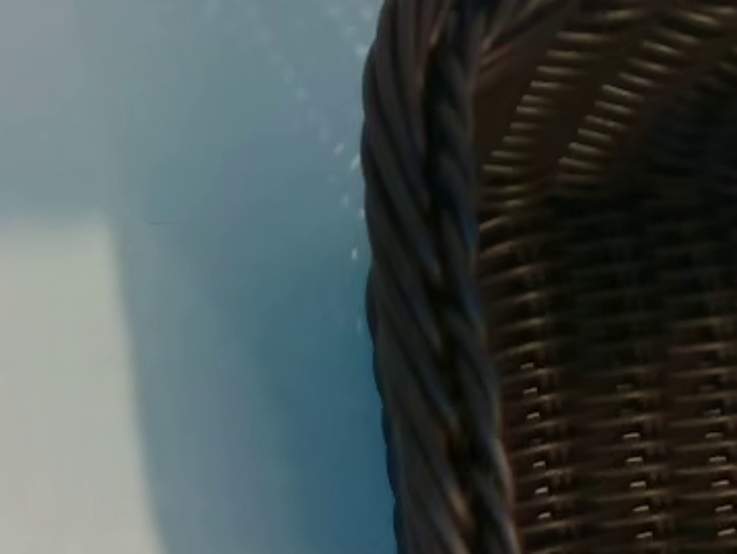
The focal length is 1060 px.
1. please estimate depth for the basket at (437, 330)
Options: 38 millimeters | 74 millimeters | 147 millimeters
147 millimeters
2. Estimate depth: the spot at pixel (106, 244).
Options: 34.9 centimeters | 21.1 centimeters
21.1 centimeters
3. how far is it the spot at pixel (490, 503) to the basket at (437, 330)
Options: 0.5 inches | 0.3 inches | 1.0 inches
1.0 inches
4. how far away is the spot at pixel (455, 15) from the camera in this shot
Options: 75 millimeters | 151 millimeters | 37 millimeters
151 millimeters
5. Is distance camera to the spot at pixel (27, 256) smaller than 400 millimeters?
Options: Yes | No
Yes
